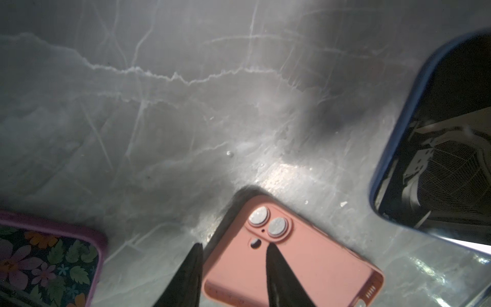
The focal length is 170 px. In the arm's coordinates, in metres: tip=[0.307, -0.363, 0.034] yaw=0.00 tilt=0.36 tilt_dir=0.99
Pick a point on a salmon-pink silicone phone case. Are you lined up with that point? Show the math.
Salmon-pink silicone phone case: pixel (340, 280)
Spot straight below the gripper: (229, 235)
Error right in the picture ≈ 0.098 m
Error up in the picture ≈ -0.059 m
Picture right, in the arm's axes = (cos(yaw), sin(yaw)) = (cos(0.00), sin(0.00)) = (1.000, 0.000)
Picture up, in the arm's axes = (-sin(yaw), cos(yaw)) = (0.000, 1.000)
Move = error right * picture right + error up * picture up = 0.098 * (1.000, 0.000) + (-0.059) * (0.000, 1.000) = (0.098, -0.059) m
Target = tip + move = (0.307, -0.363) + (0.098, -0.059) = (0.405, -0.422) m
Distance to move = sqrt(0.098^2 + (-0.059)^2) = 0.114 m
Lined up (within 0.02 m)? 0.114 >= 0.02, so no
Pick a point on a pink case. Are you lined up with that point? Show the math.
Pink case: pixel (48, 226)
Spot straight below the gripper: (229, 235)
Error right in the picture ≈ -0.093 m
Error up in the picture ≈ 0.019 m
Picture right, in the arm's axes = (cos(yaw), sin(yaw)) = (cos(0.00), sin(0.00)) = (1.000, 0.000)
Picture up, in the arm's axes = (-sin(yaw), cos(yaw)) = (0.000, 1.000)
Move = error right * picture right + error up * picture up = -0.093 * (1.000, 0.000) + 0.019 * (0.000, 1.000) = (-0.093, 0.019) m
Target = tip + move = (0.307, -0.363) + (-0.093, 0.019) = (0.214, -0.344) m
Distance to move = sqrt((-0.093)^2 + 0.019^2) = 0.095 m
Lined up (within 0.02 m)? 0.095 >= 0.02, so no
